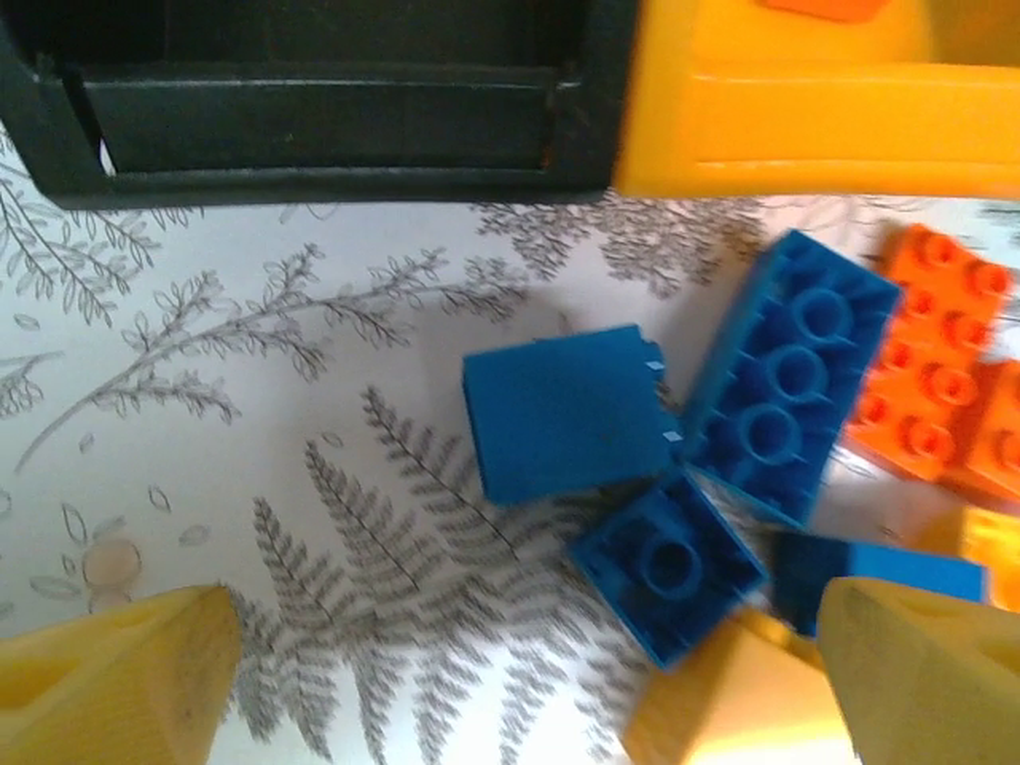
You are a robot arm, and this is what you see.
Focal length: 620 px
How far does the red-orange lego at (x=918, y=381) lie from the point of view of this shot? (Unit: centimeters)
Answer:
15.9
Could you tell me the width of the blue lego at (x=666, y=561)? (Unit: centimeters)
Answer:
3.1
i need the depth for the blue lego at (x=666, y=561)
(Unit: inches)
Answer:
5.4
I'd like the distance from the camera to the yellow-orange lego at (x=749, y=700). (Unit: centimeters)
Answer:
12.3
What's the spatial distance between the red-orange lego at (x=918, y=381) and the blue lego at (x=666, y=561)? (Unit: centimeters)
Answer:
8.4
